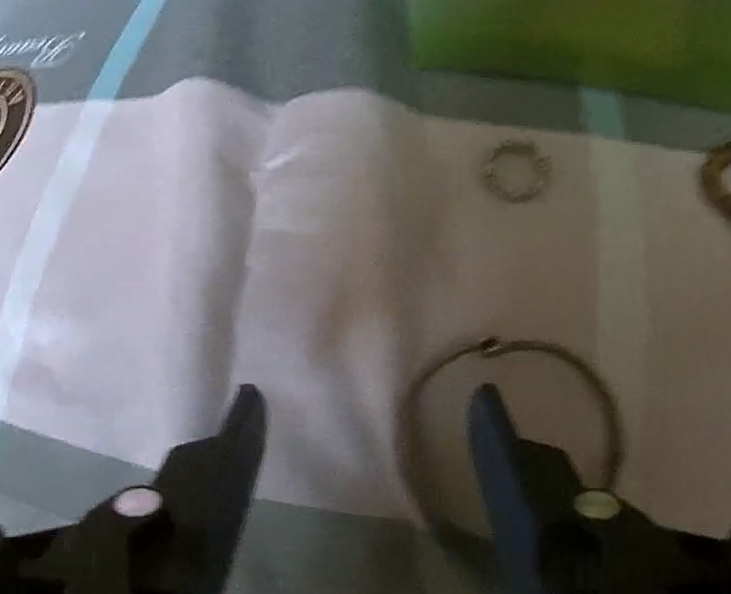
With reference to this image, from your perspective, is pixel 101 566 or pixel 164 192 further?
pixel 164 192

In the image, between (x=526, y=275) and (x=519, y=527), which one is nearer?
(x=519, y=527)

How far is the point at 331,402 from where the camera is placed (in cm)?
15.2

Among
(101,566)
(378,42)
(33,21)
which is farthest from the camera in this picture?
(33,21)

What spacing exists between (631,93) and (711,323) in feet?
0.297

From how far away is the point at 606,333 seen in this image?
15.3 cm

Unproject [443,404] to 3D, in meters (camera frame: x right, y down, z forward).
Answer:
(0.021, 0.029, 0.150)

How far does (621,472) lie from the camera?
0.138 meters

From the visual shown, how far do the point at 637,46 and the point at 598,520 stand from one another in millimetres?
157

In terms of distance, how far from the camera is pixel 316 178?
177 millimetres

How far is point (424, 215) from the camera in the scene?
0.171m

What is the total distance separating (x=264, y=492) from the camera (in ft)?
0.474

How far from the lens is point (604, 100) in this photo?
0.183 metres

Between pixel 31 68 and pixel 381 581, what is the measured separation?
258 millimetres

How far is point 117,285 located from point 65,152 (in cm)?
6.9

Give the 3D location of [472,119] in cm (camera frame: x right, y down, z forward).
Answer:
(3.7, -6.0, 18.4)

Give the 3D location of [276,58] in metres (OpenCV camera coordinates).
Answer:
(-0.034, -0.091, 0.200)

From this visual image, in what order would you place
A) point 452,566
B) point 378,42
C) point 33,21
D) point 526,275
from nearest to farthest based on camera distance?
point 452,566 → point 526,275 → point 378,42 → point 33,21

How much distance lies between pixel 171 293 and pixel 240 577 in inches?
3.42

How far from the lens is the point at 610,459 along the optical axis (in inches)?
5.49

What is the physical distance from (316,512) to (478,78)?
0.506ft

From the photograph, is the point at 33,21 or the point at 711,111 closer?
the point at 711,111

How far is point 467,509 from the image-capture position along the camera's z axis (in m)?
0.139
